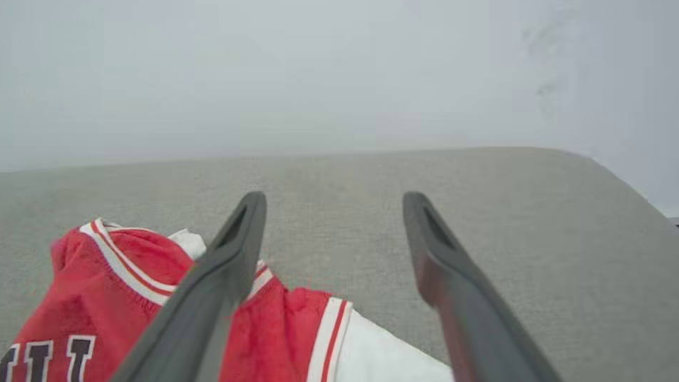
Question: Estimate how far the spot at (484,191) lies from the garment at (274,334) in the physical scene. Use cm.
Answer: roughly 27.6 cm

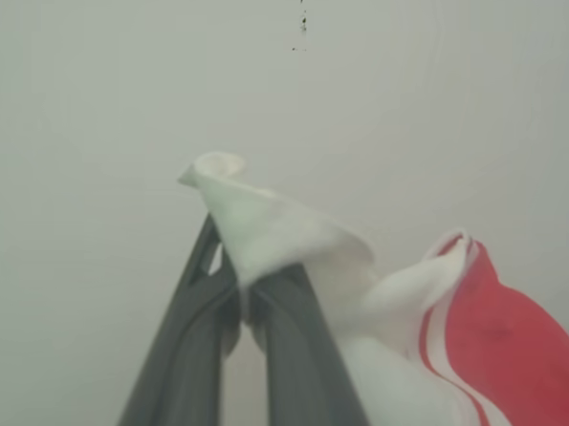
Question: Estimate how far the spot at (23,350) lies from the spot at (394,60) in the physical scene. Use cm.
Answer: roughly 40.2 cm

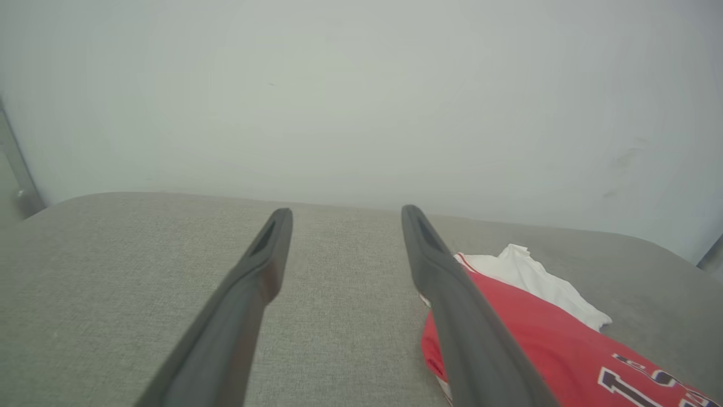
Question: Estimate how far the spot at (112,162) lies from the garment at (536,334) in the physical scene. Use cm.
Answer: roughly 78.8 cm

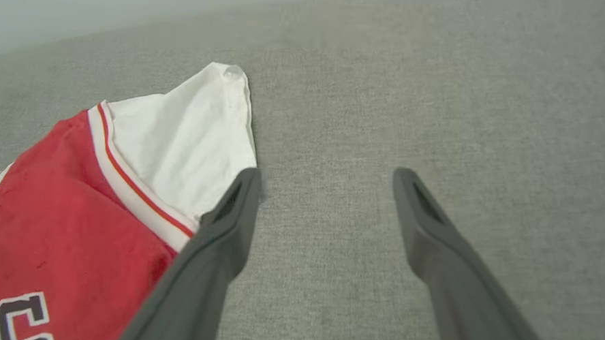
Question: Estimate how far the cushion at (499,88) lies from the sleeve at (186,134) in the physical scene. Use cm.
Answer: roughly 23.4 cm

